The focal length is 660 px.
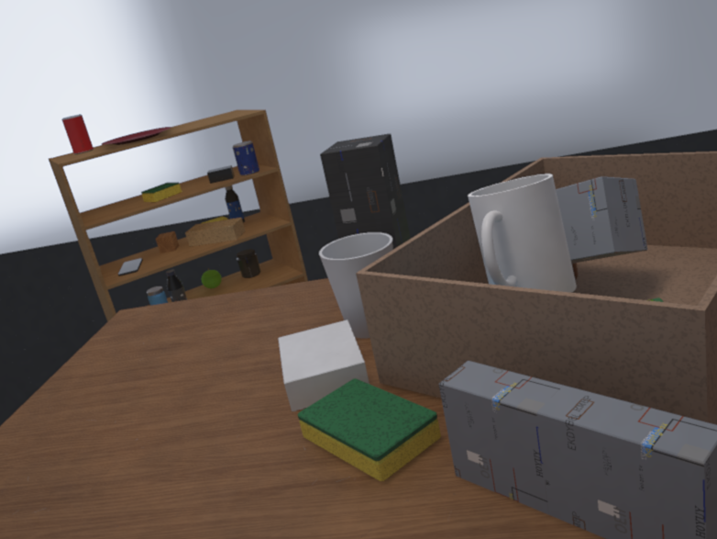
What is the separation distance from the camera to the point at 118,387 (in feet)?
2.563

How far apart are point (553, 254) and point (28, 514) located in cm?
52.0

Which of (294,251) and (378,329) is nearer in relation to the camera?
(378,329)

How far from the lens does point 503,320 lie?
53.2 cm

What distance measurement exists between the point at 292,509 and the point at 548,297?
25.6cm

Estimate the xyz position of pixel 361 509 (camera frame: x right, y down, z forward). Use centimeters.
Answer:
(0.2, 18.1, 50.0)

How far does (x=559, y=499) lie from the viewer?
1.449 feet

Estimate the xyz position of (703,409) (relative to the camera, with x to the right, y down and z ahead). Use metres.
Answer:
(0.237, 0.097, 0.454)

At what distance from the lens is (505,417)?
44.8cm

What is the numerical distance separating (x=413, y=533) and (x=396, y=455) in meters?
0.073

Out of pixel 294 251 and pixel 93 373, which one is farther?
pixel 294 251

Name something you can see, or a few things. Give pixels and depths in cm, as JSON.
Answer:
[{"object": "sponge", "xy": [369, 428], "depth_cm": 55.1}, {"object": "box", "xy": [319, 363], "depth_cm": 66.2}, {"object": "mug", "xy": [523, 234], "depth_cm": 59.5}]

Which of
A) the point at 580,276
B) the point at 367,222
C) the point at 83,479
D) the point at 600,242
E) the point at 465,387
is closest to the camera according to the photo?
the point at 465,387

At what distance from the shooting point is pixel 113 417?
0.714 m

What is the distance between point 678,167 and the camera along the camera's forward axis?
780 mm

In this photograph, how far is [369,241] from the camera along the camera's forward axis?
2.607ft

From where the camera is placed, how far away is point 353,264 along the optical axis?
723 millimetres

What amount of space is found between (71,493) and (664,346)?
51.2 cm
